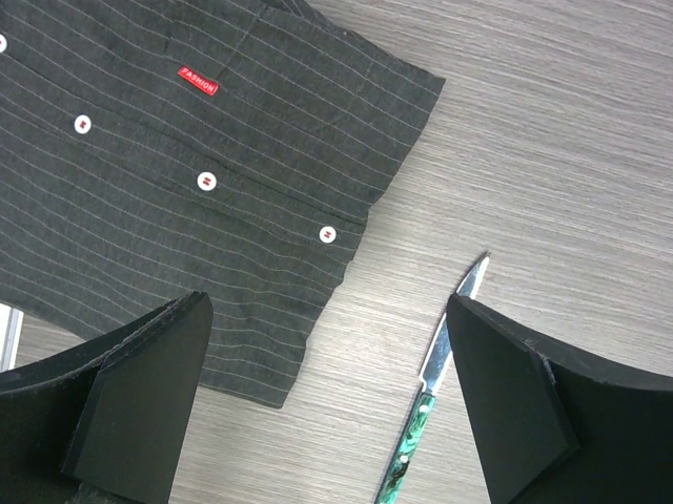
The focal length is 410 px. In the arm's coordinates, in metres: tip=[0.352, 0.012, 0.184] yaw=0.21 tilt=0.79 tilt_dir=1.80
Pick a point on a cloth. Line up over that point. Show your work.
Cloth: at (120, 225)
Where the gripper would land: (333, 263)
Gap right in the image: about -0.136 m
Gap up in the image: about 0.027 m
Image right, in the arm's axes = (cos(yaw), sin(yaw)) = (cos(0.21), sin(0.21)) = (0.978, 0.208)
Image up, in the arm's axes = (-sin(yaw), cos(yaw)) = (-0.208, 0.978)
Move = gap right * image right + gap up * image up = -0.136 * (0.978, 0.208) + 0.027 * (-0.208, 0.978) = (-0.139, -0.002) m
New position = tip + move = (0.352, 0.012) + (-0.139, -0.002) = (0.213, 0.010) m
Distance to move = sqrt((-0.139)^2 + (-0.002)^2) = 0.139 m
Lined up before moving (within 0.02 m)? 0.139 >= 0.02, so no
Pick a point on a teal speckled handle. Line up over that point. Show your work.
Teal speckled handle: at (424, 403)
Where the gripper would land: (333, 263)
Gap right in the image: about 0.072 m
Gap up in the image: about -0.115 m
Image right, in the arm's axes = (cos(yaw), sin(yaw)) = (cos(0.21), sin(0.21)) = (0.978, 0.208)
Image up, in the arm's axes = (-sin(yaw), cos(yaw)) = (-0.208, 0.978)
Move = gap right * image right + gap up * image up = 0.072 * (0.978, 0.208) + (-0.115) * (-0.208, 0.978) = (0.094, -0.097) m
New position = tip + move = (0.352, 0.012) + (0.094, -0.097) = (0.446, -0.085) m
Distance to move = sqrt(0.094^2 + (-0.097)^2) = 0.135 m
Lined up before moving (within 0.02 m)? 0.135 >= 0.02, so no
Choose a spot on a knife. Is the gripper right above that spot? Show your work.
Knife: at (437, 357)
Where the gripper would land: (333, 263)
Gap right in the image: about 0.082 m
Gap up in the image: about -0.079 m
Image right, in the arm's axes = (cos(yaw), sin(yaw)) = (cos(0.21), sin(0.21)) = (0.978, 0.208)
Image up, in the arm's axes = (-sin(yaw), cos(yaw)) = (-0.208, 0.978)
Move = gap right * image right + gap up * image up = 0.082 * (0.978, 0.208) + (-0.079) * (-0.208, 0.978) = (0.097, -0.060) m
New position = tip + move = (0.352, 0.012) + (0.097, -0.060) = (0.449, -0.048) m
Distance to move = sqrt(0.097^2 + (-0.060)^2) = 0.114 m
Lined up (within 0.02 m)? 0.114 >= 0.02, so no
